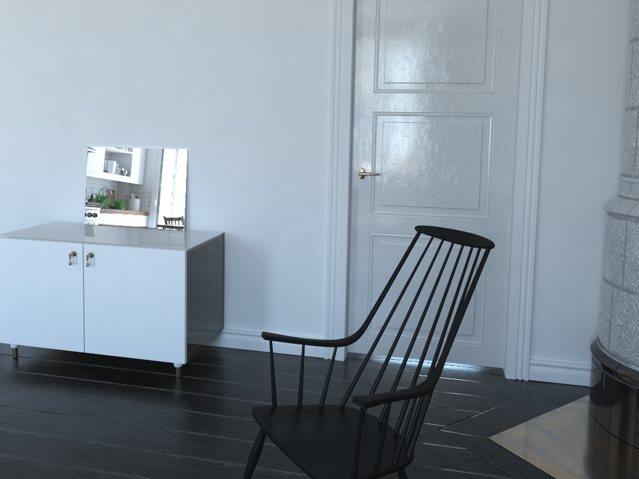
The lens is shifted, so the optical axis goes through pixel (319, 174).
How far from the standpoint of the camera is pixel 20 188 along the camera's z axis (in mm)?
3708

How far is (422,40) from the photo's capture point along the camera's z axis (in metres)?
3.14

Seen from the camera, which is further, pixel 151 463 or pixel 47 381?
pixel 47 381

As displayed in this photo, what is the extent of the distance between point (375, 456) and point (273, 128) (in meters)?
2.02

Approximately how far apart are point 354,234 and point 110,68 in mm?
1870

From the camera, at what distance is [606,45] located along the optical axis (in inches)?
114

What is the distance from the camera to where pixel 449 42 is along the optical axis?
3113mm

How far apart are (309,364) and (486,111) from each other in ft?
5.86

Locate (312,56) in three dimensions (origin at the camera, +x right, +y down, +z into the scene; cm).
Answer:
(-4, -69, 323)

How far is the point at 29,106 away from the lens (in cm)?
365

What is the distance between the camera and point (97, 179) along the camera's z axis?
11.6 ft

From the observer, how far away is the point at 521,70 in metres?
2.97

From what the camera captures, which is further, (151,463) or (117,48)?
(117,48)

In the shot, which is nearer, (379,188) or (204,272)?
(379,188)

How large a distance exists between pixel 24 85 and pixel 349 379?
280 cm

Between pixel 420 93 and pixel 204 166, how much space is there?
4.55ft

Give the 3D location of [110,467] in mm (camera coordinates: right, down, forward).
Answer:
(-843, 1186, 2220)

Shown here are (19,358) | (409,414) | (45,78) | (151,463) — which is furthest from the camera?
(45,78)

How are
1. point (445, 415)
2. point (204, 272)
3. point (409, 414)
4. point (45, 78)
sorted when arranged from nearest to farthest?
point (409, 414) → point (445, 415) → point (45, 78) → point (204, 272)

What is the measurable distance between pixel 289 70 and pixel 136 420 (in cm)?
201

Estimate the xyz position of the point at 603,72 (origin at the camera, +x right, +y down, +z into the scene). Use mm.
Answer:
(1506, -537, 2912)

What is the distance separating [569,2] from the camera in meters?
2.92

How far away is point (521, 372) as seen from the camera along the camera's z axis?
3.08m
